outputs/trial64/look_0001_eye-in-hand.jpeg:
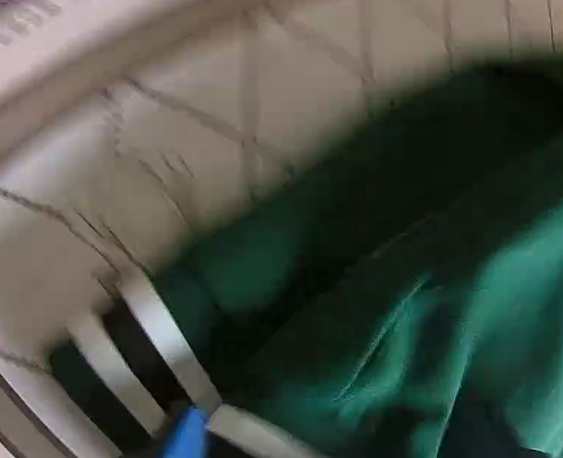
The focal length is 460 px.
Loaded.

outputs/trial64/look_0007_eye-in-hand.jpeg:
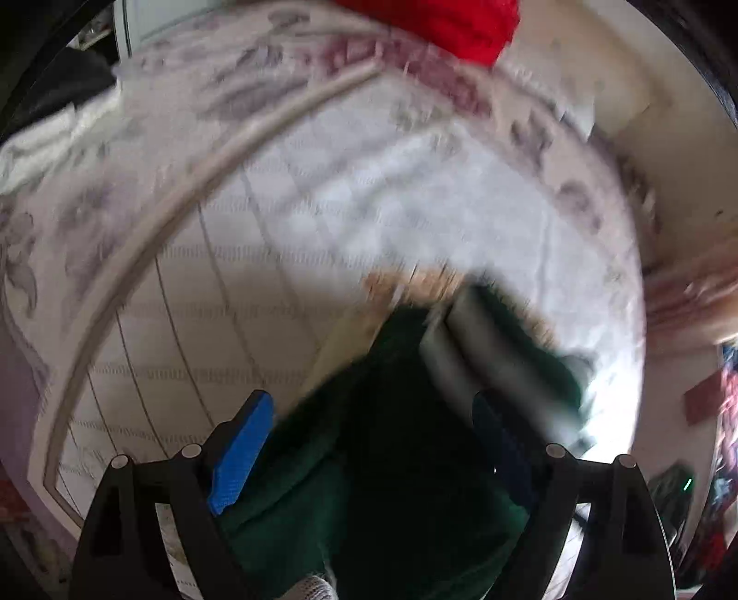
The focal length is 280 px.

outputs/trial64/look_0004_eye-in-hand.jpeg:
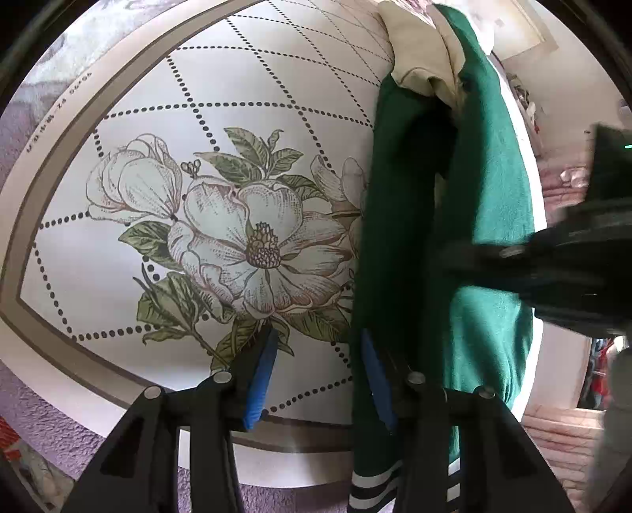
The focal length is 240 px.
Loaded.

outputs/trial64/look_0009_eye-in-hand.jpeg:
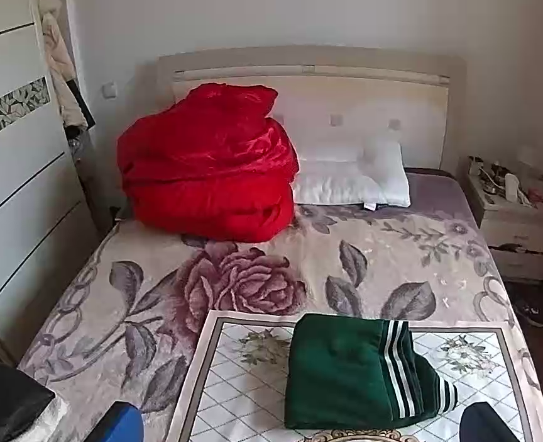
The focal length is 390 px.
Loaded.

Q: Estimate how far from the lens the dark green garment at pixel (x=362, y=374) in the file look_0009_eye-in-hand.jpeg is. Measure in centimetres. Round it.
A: Approx. 78 centimetres.
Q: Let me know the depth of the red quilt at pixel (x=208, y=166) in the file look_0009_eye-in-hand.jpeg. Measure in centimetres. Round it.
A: Approx. 124 centimetres.
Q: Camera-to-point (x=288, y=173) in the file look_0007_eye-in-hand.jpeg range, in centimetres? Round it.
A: Approx. 27 centimetres.
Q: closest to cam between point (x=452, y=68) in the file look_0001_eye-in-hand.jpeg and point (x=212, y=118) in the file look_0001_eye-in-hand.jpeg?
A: Point (x=212, y=118) in the file look_0001_eye-in-hand.jpeg.
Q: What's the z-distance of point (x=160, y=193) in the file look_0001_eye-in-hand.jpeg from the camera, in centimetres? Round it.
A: Approx. 12 centimetres.
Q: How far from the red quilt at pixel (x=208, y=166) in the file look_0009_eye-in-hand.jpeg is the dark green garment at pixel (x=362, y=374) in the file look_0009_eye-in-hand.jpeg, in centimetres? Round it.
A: Approx. 80 centimetres.
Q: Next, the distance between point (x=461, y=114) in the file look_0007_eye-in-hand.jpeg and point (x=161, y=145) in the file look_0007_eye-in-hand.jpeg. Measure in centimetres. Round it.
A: Approx. 51 centimetres.
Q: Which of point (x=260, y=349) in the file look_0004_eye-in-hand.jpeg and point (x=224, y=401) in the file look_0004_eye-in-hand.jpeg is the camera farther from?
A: Point (x=260, y=349) in the file look_0004_eye-in-hand.jpeg.
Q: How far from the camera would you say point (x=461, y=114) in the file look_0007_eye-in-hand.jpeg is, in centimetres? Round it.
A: Approx. 42 centimetres.
